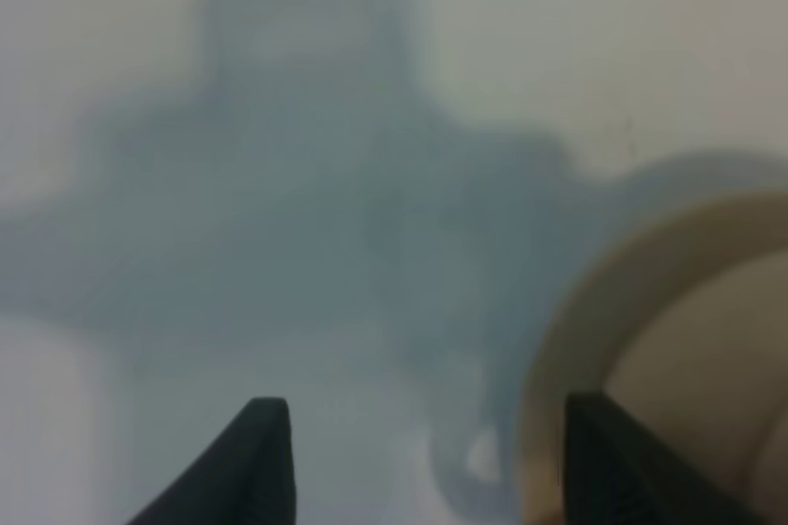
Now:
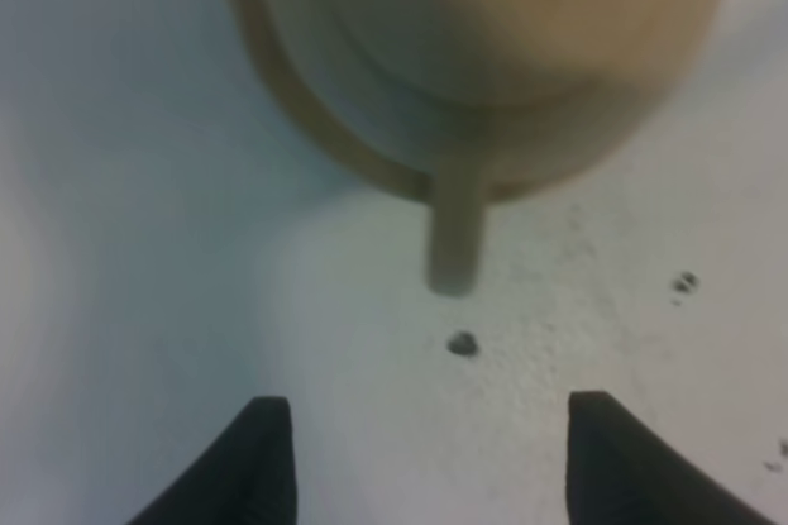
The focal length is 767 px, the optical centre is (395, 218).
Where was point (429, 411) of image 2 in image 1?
out of view
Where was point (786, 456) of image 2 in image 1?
out of view
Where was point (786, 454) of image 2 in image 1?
out of view
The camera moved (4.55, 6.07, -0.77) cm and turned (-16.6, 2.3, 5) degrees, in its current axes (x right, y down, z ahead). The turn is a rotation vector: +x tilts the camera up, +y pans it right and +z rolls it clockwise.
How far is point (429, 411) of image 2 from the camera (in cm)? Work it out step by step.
Match in image 1: out of view, so can't triangulate
Depth by eye ≈ 18.0 cm
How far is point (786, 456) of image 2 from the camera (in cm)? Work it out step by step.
Match in image 1: out of view, so can't triangulate
Depth by eye ≈ 17.9 cm
